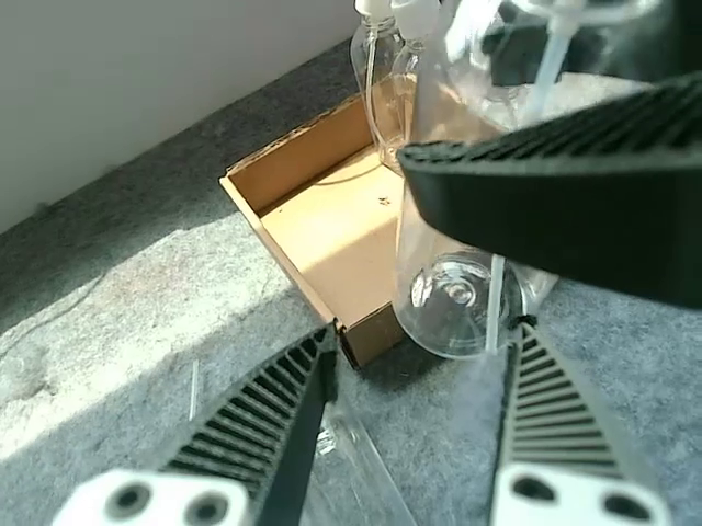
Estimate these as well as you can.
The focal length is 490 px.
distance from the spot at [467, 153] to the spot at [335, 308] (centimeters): 22
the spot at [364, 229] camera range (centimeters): 31
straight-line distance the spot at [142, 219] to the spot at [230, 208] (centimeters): 7
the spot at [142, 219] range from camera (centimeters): 38
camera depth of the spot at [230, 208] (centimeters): 36
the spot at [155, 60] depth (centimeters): 39
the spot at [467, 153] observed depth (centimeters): 7
